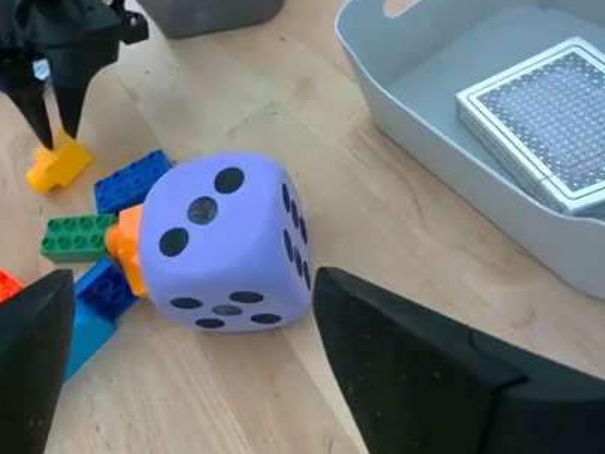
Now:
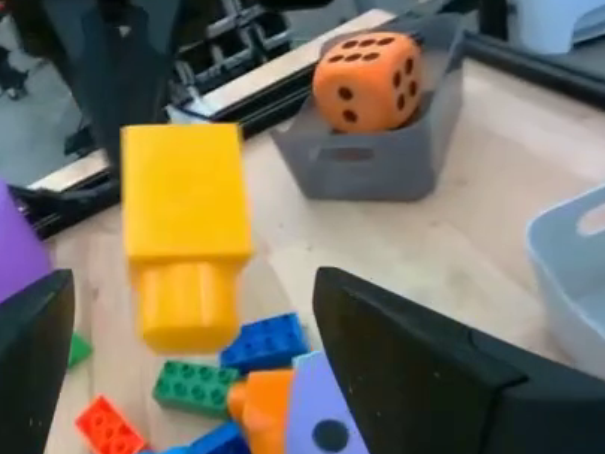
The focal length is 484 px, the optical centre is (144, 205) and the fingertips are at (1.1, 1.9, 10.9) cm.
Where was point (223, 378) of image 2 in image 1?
[100, 223]
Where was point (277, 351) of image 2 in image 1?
[144, 188]
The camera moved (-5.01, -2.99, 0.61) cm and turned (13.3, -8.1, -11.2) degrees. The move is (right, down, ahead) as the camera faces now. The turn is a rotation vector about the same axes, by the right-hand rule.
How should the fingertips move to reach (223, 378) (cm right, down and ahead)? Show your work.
Same point in image 1: (100, 223)
Lens distortion: small
With the camera's turn undone = (100, 223) rotated by (-13.3, 8.1, 11.2) degrees = (154, 335)
Shift in x = 154 - 223 = -69 px
Pixels from centre = 154 - 144 = 10 px
Depth = (focal length * move right - pixels from centre * move ahead) / shift = (484 * (-5.01) - 10 * 0.61) / (-69) = (-2424.84 - 6.1) / (-69) = -2430.94 / (-69) = 35.2 cm
Right of the camera = (x - centre x) * depth / focal length = (223 - 144) * 35.2 / 484 = 5.7 cm
Down from the camera = (y - centre y) * depth / focal length = (378 - 205) * 35.2 / 484 = 12.6 cm
From the fingertips = (right, down, depth) - fingertips = (5.7, 12.6, 35.2) - (1.1, 1.9, 10.9) = (4.6, 10.7, 24.3) cm
Would the fingertips close on that exact spot? no
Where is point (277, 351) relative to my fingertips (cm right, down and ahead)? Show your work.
Same point in image 1: (144, 188)
Lens distortion: small
With the camera's turn undone = (144, 188) rotated by (-13.3, 8.1, 11.2) degrees = (206, 309)
Shift in x = 206 - 277 = -71 px
Pixels from centre = 206 - 144 = 62 px
Depth = (focal length * move right - pixels from centre * move ahead) / shift = (484 * (-5.01) - 62 * 0.61) / (-71) = (-2424.84 - 37.82) / (-71) = -2462.66 / (-71) = 34.7 cm
Right of the camera = (x - centre x) * depth / focal length = (277 - 144) * 34.7 / 484 = 9.5 cm
Down from the camera = (y - centre y) * depth / focal length = (351 - 205) * 34.7 / 484 = 10.5 cm
From the fingertips = (right, down, depth) - fingertips = (9.5, 10.5, 34.7) - (1.1, 1.9, 10.9) = (8.4, 8.6, 23.8) cm
Would the fingertips close on that exact spot? no
